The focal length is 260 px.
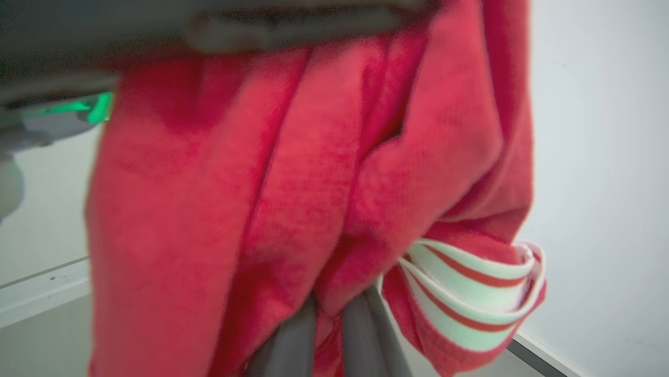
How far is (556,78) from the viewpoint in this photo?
0.42m

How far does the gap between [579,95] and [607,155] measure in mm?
109

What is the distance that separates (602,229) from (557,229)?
67mm

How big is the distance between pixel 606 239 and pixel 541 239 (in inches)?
3.94

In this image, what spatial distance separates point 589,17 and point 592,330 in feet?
1.85

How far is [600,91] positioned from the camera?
0.38 m

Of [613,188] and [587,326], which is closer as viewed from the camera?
[613,188]

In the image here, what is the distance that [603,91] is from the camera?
1.232ft

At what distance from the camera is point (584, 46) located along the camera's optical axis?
1.238 ft

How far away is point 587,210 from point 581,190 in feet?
0.12

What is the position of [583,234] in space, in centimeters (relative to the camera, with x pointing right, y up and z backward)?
(46.2, -4.7, -45.1)

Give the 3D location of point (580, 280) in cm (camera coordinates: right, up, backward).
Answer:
(48.0, -13.8, -47.2)

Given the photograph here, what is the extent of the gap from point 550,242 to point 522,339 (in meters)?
0.26

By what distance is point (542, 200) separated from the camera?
0.49m

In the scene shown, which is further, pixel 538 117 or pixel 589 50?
pixel 538 117

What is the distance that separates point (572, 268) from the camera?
47.9 centimetres

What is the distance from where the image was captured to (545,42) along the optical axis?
413 millimetres

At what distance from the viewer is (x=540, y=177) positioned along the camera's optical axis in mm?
480

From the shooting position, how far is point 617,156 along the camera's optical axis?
1.264 ft

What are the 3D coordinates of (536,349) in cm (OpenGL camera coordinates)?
(47.2, -32.6, -56.8)
